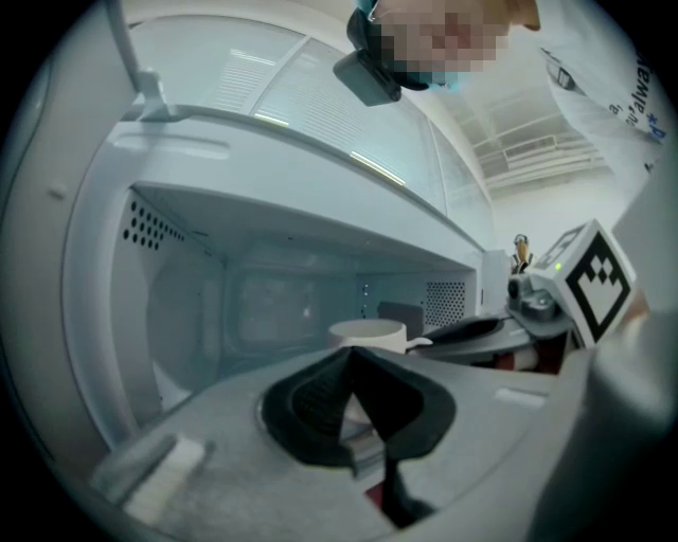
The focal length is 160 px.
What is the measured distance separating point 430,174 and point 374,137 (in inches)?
21.77

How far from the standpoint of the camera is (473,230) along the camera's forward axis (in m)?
1.43

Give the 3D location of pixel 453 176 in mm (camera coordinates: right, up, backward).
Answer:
(1132, 943, -1277)

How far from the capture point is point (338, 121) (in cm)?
58.7

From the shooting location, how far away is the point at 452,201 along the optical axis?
1162 millimetres

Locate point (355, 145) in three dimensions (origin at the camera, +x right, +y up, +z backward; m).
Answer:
(0.065, 0.574, -0.627)

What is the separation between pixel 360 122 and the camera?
2.166ft

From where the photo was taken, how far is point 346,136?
0.61 meters

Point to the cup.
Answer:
[368, 336]

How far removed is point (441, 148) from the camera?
119.9cm

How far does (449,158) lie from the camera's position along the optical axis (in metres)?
1.29

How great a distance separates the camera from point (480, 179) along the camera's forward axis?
2.14 meters

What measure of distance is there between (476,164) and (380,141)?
2976 millimetres
